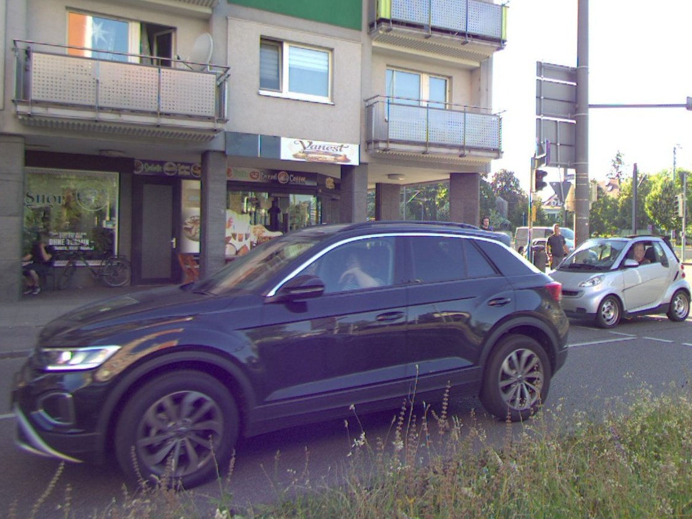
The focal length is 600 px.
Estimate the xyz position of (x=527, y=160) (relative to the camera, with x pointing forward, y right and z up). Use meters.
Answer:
(15.33, 4.83, 2.51)

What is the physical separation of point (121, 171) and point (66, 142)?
1.77m

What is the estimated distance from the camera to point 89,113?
11.8 meters

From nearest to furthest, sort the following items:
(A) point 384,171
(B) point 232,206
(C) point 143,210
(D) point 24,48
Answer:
(D) point 24,48, (C) point 143,210, (B) point 232,206, (A) point 384,171

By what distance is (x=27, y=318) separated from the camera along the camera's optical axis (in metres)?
9.95

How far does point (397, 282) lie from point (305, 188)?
523 inches

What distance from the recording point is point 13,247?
1227 cm

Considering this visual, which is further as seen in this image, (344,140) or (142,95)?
(344,140)

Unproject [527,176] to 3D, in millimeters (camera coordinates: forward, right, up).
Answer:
(15362, 4822, 2114)

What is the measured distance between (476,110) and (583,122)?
5.24 m

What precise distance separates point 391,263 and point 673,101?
19567 millimetres

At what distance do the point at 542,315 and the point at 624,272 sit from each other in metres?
5.94

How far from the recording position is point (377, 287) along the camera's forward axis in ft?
13.5

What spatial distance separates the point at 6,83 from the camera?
38.4 ft

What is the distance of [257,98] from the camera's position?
45.5 feet

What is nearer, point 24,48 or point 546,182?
point 24,48

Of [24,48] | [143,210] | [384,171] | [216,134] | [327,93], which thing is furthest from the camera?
[384,171]

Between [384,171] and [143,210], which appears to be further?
[384,171]

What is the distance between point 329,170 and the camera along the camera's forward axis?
1858 cm

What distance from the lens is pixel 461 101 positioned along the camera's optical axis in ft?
55.4

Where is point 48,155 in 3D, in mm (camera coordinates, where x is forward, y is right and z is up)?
(14827, -6889, 2364)

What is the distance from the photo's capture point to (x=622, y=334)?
28.0ft

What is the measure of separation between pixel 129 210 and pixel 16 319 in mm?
5974
